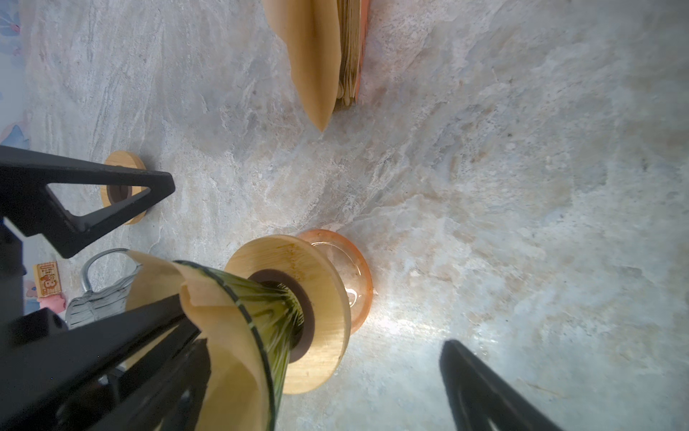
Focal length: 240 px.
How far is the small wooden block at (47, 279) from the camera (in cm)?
44.4
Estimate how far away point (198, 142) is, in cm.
31.9
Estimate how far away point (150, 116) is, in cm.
35.4
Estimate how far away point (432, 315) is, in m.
0.22
